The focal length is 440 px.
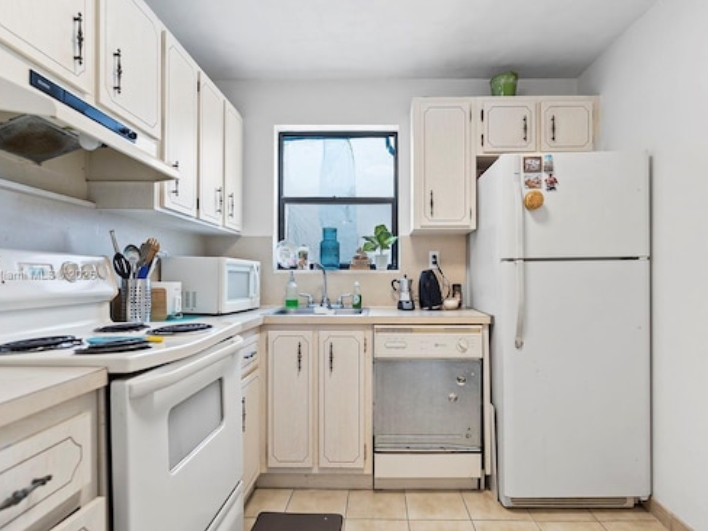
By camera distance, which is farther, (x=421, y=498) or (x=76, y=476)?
(x=421, y=498)

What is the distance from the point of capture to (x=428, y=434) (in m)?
2.32

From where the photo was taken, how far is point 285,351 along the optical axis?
241cm

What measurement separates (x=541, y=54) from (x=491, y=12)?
2.04ft

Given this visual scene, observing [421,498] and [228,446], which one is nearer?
[228,446]

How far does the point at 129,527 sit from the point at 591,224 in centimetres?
213

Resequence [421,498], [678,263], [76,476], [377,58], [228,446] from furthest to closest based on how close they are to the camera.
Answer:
[377,58], [421,498], [678,263], [228,446], [76,476]

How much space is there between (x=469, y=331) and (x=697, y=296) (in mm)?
1011

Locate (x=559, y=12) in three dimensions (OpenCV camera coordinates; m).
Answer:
(1.06, -1.30, 2.26)

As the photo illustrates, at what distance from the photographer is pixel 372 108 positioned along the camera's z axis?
3071 mm

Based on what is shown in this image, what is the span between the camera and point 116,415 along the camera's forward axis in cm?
98

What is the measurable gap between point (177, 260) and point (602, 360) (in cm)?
222

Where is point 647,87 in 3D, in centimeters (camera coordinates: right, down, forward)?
(149, -90, 218)

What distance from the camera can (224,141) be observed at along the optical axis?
268 centimetres

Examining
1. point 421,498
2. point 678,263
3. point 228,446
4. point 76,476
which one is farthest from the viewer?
point 421,498

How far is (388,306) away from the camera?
120 inches

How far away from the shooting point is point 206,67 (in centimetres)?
295

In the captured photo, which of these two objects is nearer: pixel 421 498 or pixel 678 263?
pixel 678 263

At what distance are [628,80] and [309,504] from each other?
9.24ft

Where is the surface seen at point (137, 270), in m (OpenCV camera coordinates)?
(-0.94, 0.02, 1.95)

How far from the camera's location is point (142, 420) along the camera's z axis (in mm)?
1030

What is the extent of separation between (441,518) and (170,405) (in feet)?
5.04

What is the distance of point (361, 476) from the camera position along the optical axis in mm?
2389
